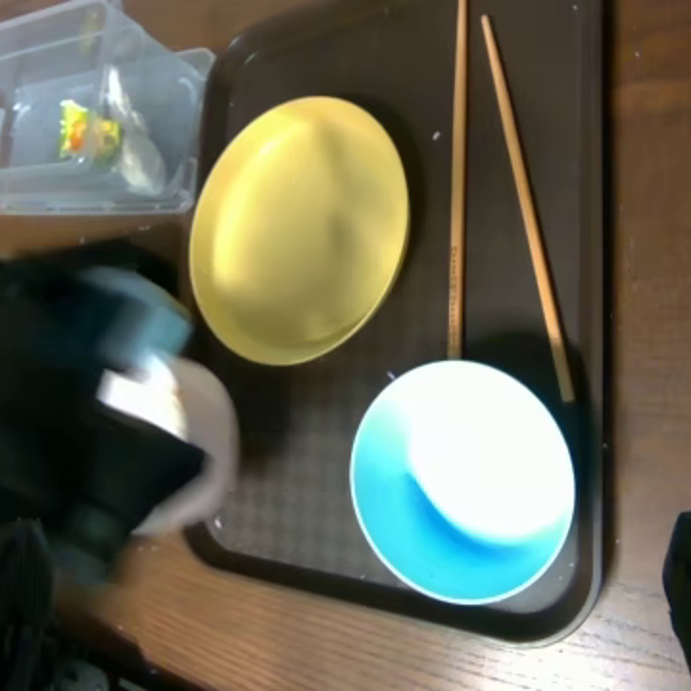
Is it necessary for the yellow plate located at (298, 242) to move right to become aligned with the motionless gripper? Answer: Yes
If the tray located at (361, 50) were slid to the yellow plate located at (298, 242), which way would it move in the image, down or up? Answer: Down
